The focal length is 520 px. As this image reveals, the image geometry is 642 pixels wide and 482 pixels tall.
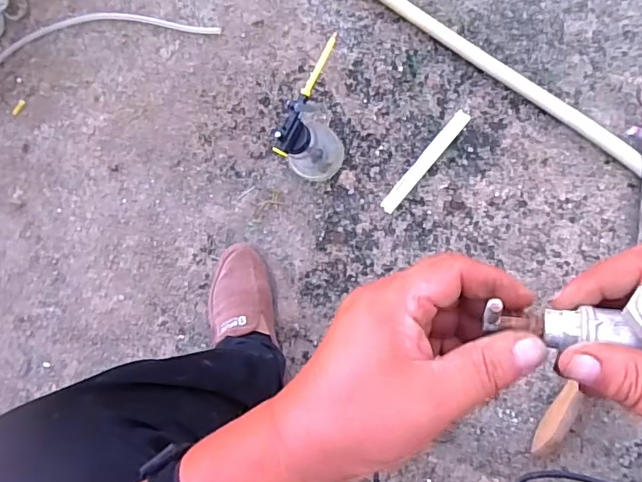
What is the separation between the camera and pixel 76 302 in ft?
2.95

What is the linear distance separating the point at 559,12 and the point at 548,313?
589 millimetres

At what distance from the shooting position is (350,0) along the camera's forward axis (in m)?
0.75

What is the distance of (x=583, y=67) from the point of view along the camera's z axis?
671mm

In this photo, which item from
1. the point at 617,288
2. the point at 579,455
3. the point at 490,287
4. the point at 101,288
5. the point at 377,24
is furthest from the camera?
the point at 101,288

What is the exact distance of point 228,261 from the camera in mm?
779

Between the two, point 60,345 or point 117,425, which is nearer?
point 117,425

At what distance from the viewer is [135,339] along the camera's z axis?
866mm

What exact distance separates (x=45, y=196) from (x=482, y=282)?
2.788ft

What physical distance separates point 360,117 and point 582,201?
0.32 m

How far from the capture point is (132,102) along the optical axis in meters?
0.84

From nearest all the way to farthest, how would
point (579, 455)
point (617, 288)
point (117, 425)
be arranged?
point (617, 288) → point (117, 425) → point (579, 455)

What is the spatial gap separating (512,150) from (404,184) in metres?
0.15

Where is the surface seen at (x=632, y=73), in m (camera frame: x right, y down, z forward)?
(0.401, -0.216, 0.655)

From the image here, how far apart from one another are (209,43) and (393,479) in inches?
27.53

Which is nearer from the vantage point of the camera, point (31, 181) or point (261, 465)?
point (261, 465)

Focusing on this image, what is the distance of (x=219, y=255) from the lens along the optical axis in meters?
0.81

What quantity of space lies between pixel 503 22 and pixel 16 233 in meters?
0.86

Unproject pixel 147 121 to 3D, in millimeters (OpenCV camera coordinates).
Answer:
(-277, -192, 843)

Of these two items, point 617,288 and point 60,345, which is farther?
point 60,345

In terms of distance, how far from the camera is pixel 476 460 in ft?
2.30

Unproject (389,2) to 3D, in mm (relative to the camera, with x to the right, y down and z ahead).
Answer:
(99, -340, 733)

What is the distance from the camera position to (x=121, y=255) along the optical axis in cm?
86.7
